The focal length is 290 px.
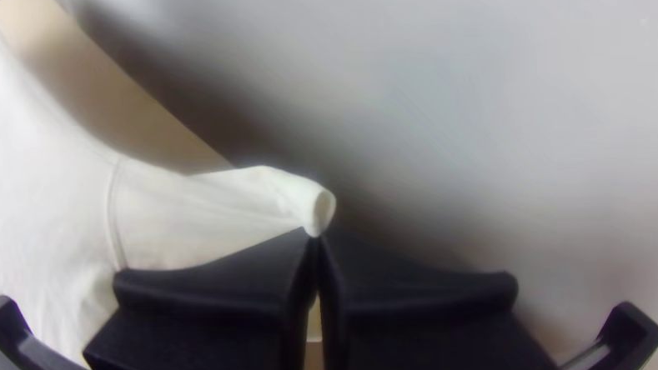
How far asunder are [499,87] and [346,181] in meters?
0.207

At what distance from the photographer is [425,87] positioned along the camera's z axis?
21.9 cm

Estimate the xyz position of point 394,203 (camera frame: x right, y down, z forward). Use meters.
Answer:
(0.078, 0.023, 0.333)

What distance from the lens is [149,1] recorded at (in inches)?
11.41

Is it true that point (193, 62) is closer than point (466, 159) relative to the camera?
No

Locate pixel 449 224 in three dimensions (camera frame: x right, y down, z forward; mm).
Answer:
(140, 49, 314)

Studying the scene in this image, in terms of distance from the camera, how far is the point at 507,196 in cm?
24.8

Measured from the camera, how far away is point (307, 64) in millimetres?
258

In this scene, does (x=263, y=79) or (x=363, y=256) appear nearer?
(x=363, y=256)

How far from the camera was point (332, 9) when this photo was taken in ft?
0.677

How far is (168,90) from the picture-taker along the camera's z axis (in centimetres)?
40.2

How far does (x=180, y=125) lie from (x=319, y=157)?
0.167m

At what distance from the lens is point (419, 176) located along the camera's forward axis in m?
0.288

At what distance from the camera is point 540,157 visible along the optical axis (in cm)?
20.3

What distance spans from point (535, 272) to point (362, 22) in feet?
1.198

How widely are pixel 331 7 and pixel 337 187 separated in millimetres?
214

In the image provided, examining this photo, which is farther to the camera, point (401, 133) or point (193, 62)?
point (193, 62)

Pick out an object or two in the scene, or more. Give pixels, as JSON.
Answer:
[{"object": "sleeve", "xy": [193, 212]}]
